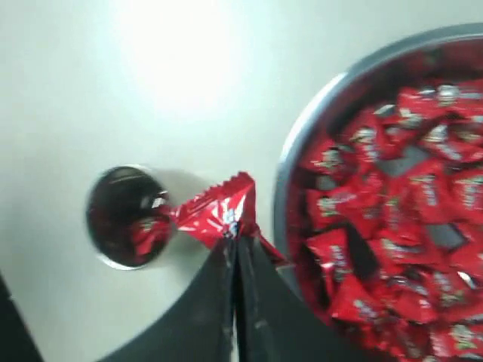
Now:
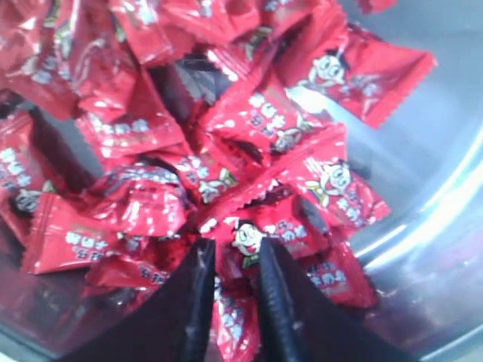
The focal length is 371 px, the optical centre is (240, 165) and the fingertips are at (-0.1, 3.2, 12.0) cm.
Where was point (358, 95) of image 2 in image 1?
out of view
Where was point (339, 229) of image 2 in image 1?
out of view
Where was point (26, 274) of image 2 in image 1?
[328, 315]
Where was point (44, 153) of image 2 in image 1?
[349, 253]
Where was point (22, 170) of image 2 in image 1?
[341, 258]
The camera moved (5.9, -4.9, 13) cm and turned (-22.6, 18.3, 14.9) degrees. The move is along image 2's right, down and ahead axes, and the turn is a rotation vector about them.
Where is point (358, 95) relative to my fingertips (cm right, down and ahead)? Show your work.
In image 1: out of view, so can't triangulate
Depth by eye: about 11.9 cm
Right of the camera = (x - centre x) * depth / focal length = (358 - 240) * 11.9 / 371 = 3.8 cm
Down from the camera = (y - centre y) * depth / focal length = (95 - 165) * 11.9 / 371 = -2.2 cm
Offset = (right, down, depth) - fingertips = (3.8, -2.2, 11.9) - (-0.1, 3.2, 12.0) = (3.9, -5.4, -0.1) cm
Between the fingers? no
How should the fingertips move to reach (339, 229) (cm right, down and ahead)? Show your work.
In image 1: out of view, so can't triangulate
Depth by eye: about 13.1 cm
Right of the camera = (x - centre x) * depth / focal length = (339 - 240) * 13.1 / 371 = 3.5 cm
Down from the camera = (y - centre y) * depth / focal length = (229 - 165) * 13.1 / 371 = 2.3 cm
Offset = (right, down, depth) - fingertips = (3.5, 2.3, 13.1) - (-0.1, 3.2, 12.0) = (3.6, -0.9, 1.1) cm
Between the fingers? maybe
